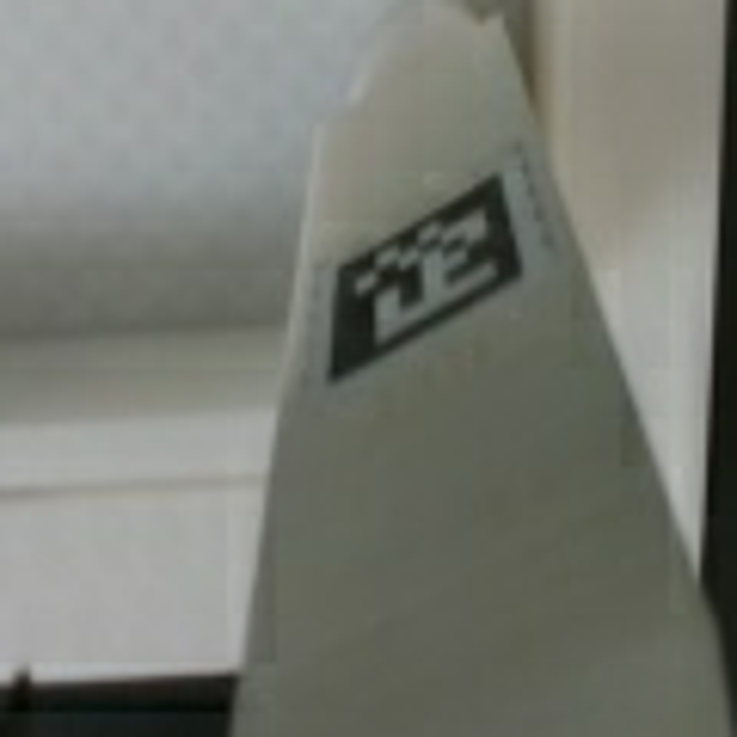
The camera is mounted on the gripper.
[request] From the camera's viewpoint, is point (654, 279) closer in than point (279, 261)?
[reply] Yes.
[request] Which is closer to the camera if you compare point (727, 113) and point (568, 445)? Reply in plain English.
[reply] I'd say point (568, 445).
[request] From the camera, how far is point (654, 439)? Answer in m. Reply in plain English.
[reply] The camera is 0.170 meters from point (654, 439).
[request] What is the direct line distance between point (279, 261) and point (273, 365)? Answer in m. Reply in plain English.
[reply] That's roughly 0.015 meters.
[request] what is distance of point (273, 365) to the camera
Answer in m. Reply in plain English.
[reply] Point (273, 365) sits about 0.180 meters away.
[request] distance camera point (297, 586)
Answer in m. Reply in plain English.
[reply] 0.074 meters, roughly.
